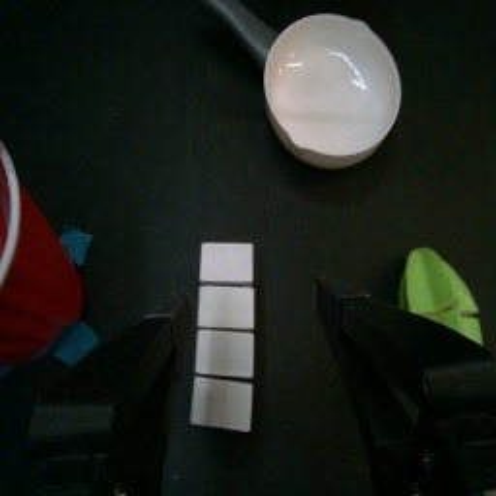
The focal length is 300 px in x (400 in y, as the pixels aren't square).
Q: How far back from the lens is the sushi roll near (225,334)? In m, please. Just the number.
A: 0.198
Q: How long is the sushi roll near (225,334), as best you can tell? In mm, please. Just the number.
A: 36
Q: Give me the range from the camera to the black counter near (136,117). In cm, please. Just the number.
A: 27.3
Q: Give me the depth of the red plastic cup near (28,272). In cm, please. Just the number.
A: 15.5
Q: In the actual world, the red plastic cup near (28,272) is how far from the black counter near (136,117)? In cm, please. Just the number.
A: 15.5
